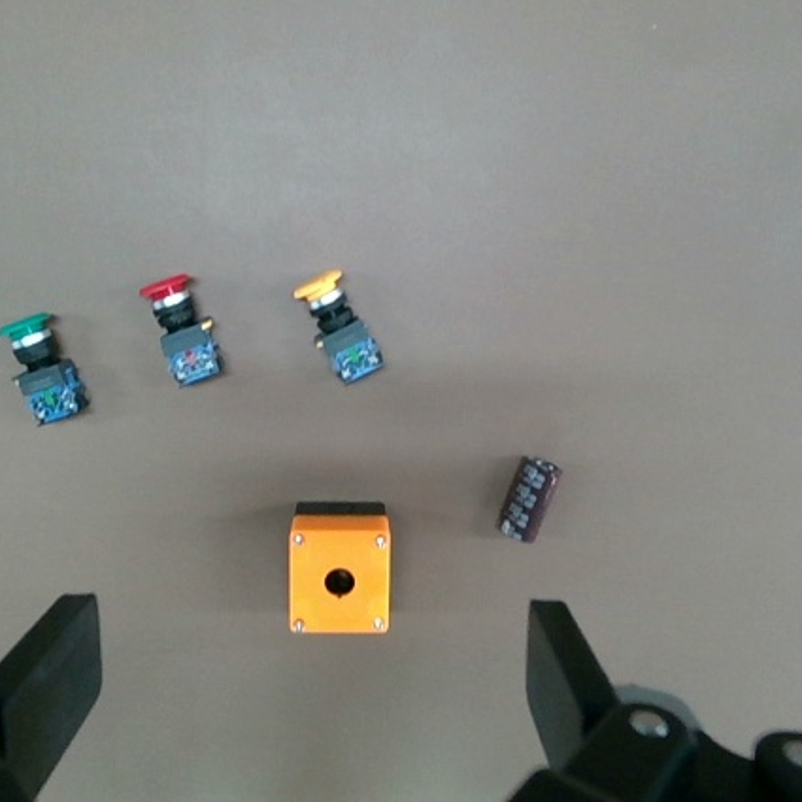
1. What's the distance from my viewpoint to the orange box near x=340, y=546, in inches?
21
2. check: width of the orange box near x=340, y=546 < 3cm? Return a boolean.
False
